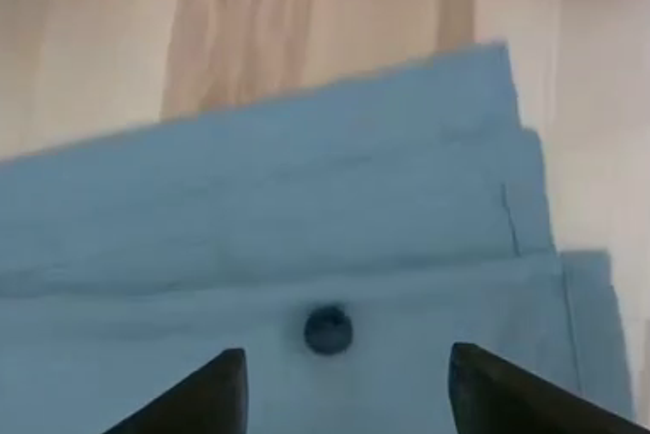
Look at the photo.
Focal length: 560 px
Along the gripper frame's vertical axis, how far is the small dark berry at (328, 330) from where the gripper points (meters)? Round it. 0.02m down.
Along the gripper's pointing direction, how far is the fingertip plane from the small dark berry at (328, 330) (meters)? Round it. Roughly 0.06m.
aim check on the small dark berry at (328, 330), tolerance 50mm Yes.
